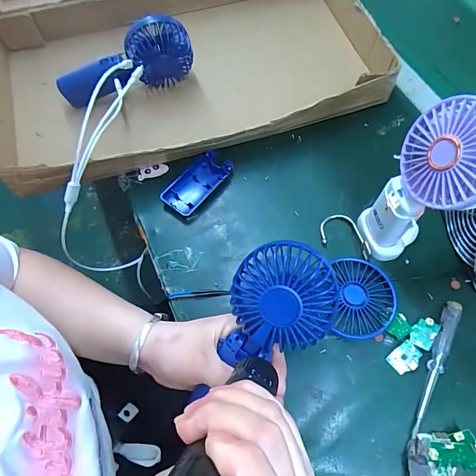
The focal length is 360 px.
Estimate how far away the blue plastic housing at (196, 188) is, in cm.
45.4
